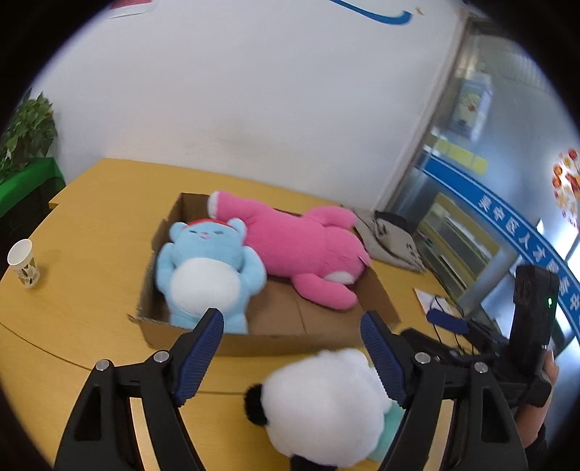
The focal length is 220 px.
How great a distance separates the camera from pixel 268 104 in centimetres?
67.1

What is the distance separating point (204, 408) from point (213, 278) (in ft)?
0.580

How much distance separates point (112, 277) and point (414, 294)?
776 millimetres

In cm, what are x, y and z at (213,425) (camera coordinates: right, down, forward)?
(-9.3, 22.1, 20.4)

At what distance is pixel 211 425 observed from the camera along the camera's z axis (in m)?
0.204

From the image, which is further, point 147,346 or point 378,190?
point 378,190

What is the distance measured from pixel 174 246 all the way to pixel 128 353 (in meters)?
0.175

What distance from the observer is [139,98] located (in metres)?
0.516

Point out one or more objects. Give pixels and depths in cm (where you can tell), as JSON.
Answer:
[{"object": "yellow table", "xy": [90, 236]}, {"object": "paper cup", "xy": [24, 262]}, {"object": "white panda plush", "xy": [326, 402]}, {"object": "grey cloth", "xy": [392, 238], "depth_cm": 76.2}]

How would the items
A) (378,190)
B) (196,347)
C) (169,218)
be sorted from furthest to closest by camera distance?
(378,190), (169,218), (196,347)

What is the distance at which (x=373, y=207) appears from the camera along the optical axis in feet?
3.568

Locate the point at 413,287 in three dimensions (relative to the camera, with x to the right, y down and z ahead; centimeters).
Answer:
(40.9, 12.3, 64.4)

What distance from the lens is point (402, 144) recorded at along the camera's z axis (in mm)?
868

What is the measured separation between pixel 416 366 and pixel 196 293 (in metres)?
0.262

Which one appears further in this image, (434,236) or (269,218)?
(434,236)

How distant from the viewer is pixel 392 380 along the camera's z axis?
7.0 centimetres

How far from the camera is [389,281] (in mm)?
616

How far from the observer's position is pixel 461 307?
0.660 m
